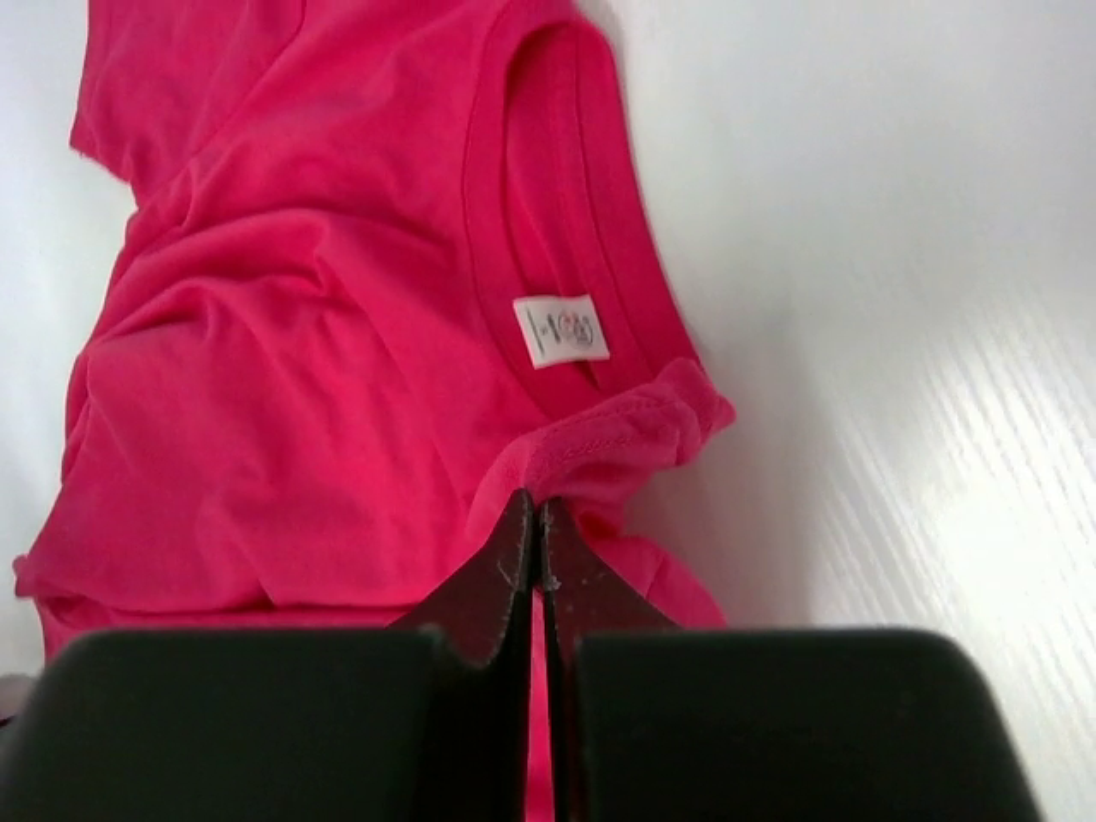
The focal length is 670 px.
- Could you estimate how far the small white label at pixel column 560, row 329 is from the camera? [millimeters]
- It's about 251 millimeters away.
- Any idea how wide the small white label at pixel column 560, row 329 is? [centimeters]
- I'd say 2.9 centimeters.
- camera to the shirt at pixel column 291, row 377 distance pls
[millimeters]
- The camera is 306 millimeters from the shirt at pixel column 291, row 377.
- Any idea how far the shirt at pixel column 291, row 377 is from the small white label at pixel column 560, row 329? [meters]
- Around 0.135 meters, point to point.
